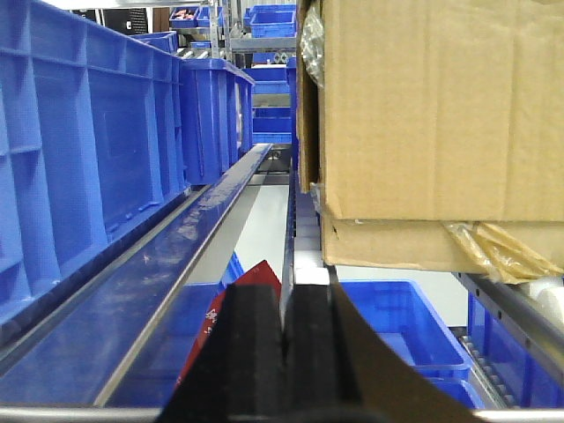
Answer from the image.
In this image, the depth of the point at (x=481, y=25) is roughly 249 millimetres.
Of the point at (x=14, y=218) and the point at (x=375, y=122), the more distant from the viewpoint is the point at (x=375, y=122).
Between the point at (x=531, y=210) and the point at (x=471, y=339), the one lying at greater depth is the point at (x=471, y=339).
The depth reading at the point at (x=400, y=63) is 258 millimetres.
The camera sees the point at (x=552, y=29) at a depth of 243 millimetres.
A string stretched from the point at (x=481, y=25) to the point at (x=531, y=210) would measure 113 millimetres.
